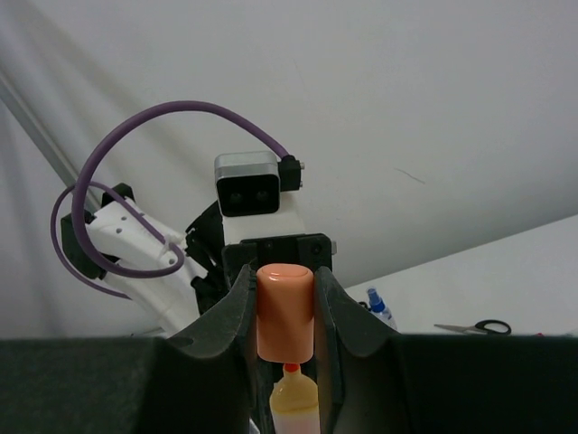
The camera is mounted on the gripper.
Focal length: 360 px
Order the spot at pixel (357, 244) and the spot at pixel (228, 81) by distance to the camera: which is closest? The spot at pixel (228, 81).
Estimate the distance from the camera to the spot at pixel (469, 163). About 74.2 centimeters.
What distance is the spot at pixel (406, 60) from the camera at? About 66.1 centimeters.
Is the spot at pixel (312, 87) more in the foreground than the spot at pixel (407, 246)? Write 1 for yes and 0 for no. 1
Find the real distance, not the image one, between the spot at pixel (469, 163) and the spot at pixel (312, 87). About 36.3 centimeters.
